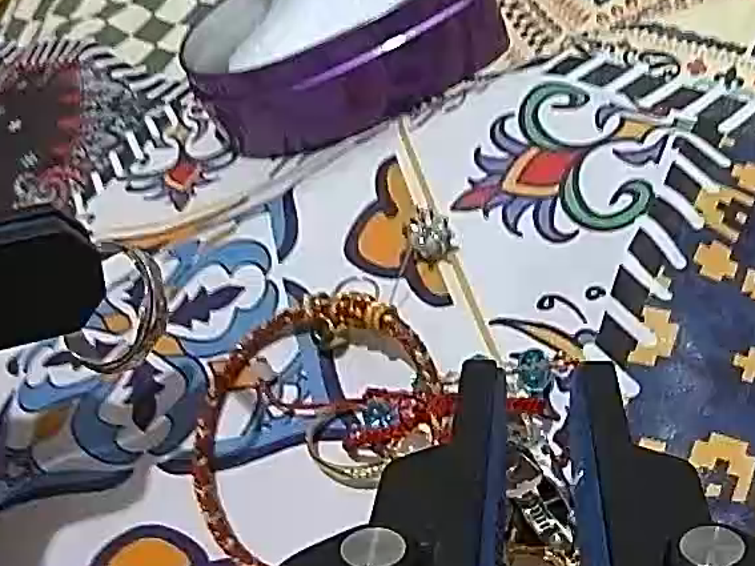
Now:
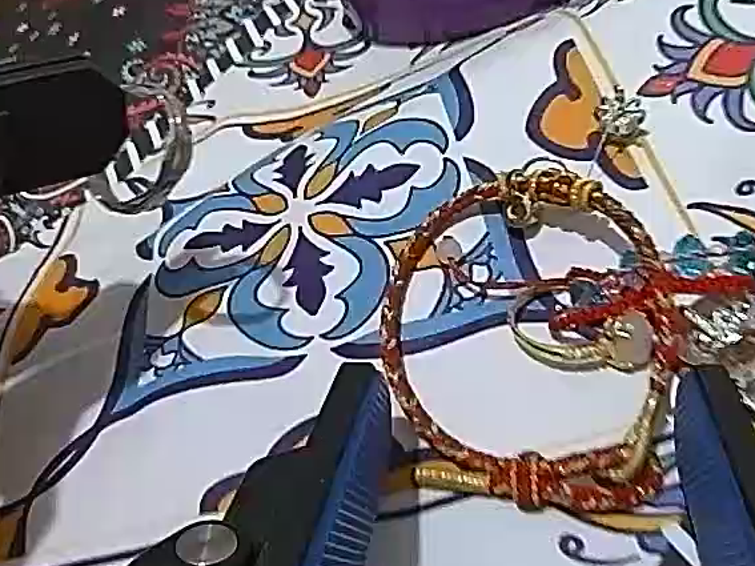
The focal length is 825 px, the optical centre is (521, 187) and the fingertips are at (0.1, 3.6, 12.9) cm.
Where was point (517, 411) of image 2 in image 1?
[308, 524]
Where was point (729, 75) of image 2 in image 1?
[541, 185]
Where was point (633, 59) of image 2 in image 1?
[449, 173]
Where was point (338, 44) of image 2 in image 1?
[209, 156]
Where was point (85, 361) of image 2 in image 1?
out of view
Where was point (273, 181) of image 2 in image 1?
[122, 302]
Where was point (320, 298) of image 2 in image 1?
[151, 416]
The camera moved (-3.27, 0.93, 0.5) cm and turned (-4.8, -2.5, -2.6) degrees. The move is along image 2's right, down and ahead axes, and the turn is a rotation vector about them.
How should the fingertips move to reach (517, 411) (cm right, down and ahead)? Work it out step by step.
In image 1: (308, 524)
Lens distortion: too large to triangulate
Depth by eye ≈ 13.1 cm
Right of the camera = (x − centre x) × depth ÷ focal length = (517 − 521) × 13.1 ÷ 825 = -0.1 cm
Down from the camera = (y − centre y) × depth ÷ focal length = (411 − 187) × 13.1 ÷ 825 = 3.6 cm
From the fingertips = (right, down, depth) − fingertips = (-0.1, 3.6, 13.1) − (0.1, 3.6, 12.9) = (-0.2, 0.0, 0.2) cm
Would the fingertips close on that exact spot? yes
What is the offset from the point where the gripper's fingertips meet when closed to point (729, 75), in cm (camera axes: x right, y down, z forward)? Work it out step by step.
In image 1: (541, 185)
Lens distortion: small
Corrected for the turn = (541, 185) rotated by (4.8, 2.5, 2.6) degrees = (579, 117)
Parallax in x = 579 − 729 = -150 px
Pixels from centre = 579 − 521 = 58 px
Depth = (focal length × move right − pixels from centre × move ahead) ÷ parallax = (825 × (-3.27) − 58 × 0.5) ÷ (-150) = (-2697.75 − 29) ÷ (-150) = -2726.75 ÷ (-150) = 18.2 cm
Right of the camera = (x − centre x) × depth ÷ focal length = (729 − 521) × 18.2 ÷ 825 = 4.6 cm
Down from the camera = (y − centre y) × depth ÷ focal length = (75 − 187) × 18.2 ÷ 825 = -2.5 cm
From the fingertips = (right, down, depth) − fingertips = (4.6, -2.5, 18.2) − (0.1, 3.6, 12.9) = (4.5, -6.1, 5.3) cm
Would the fingertips close on that exact spot? no
